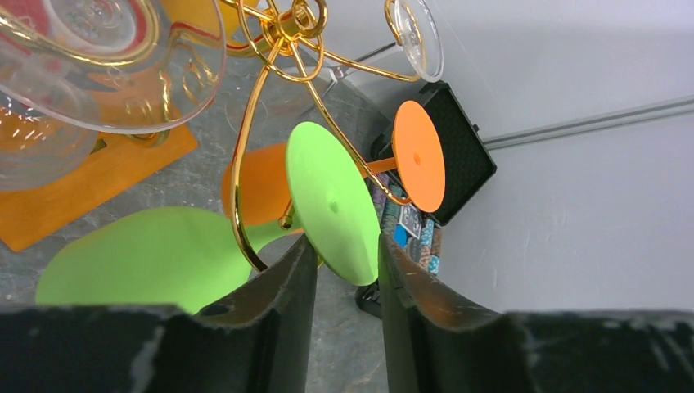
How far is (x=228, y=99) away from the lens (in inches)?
20.41

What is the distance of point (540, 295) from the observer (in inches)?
31.45

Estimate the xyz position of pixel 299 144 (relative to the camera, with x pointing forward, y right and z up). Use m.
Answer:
(0.141, -0.021, 0.021)

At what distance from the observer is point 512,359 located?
0.105ft

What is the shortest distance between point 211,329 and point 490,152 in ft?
3.372

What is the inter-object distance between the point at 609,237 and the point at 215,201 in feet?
2.593

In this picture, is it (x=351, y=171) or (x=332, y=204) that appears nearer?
(x=332, y=204)

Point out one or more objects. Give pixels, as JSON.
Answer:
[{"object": "wine glass rack", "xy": [288, 24]}, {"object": "lime-green plastic wine glass", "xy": [331, 196]}, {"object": "clear glass", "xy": [123, 74]}]

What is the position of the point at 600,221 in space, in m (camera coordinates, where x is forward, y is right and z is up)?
(0.771, 0.545, -0.052)

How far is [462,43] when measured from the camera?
651 mm

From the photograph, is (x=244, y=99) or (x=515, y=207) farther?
(x=515, y=207)

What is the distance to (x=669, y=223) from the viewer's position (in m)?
0.698

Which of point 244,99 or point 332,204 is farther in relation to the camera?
point 244,99

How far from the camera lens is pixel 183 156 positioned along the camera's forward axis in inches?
17.97

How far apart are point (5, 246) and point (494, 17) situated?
27.83 inches

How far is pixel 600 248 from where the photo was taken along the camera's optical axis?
0.756 metres

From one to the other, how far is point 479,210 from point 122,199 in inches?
32.24

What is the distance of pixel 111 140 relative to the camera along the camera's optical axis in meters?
0.376
